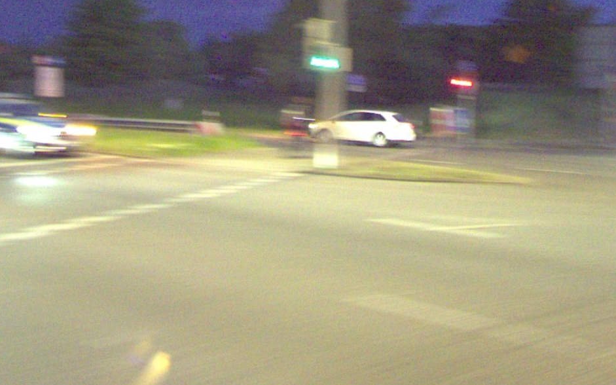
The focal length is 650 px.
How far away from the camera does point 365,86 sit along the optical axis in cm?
4708

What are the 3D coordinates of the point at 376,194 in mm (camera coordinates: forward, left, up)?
(11653, -1135, -15)

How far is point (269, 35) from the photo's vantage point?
46.8 meters

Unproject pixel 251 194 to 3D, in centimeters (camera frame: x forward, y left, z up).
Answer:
(1088, 95, -3)

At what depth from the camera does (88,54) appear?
141 feet

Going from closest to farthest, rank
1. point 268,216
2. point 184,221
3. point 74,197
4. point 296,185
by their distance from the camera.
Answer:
point 184,221
point 268,216
point 74,197
point 296,185

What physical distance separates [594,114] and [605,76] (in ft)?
38.3

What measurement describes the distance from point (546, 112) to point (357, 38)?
40.8 ft

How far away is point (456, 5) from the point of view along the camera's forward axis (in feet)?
169

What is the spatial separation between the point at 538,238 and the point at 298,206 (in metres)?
3.22

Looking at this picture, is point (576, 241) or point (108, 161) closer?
point (576, 241)

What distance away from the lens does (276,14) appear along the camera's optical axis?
157ft

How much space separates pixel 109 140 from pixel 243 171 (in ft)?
21.1

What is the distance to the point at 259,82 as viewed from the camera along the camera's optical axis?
53.2 m

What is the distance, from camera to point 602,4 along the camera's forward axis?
64030 millimetres

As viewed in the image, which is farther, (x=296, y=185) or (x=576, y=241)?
(x=296, y=185)

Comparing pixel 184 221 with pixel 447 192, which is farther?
pixel 447 192

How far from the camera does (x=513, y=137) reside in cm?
3295

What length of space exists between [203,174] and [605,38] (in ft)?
103

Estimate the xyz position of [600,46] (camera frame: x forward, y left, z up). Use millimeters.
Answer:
(38155, -15761, 7817)

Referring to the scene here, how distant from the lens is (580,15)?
204 ft

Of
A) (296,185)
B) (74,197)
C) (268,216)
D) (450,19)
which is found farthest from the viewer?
(450,19)

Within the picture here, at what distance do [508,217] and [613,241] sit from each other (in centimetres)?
159
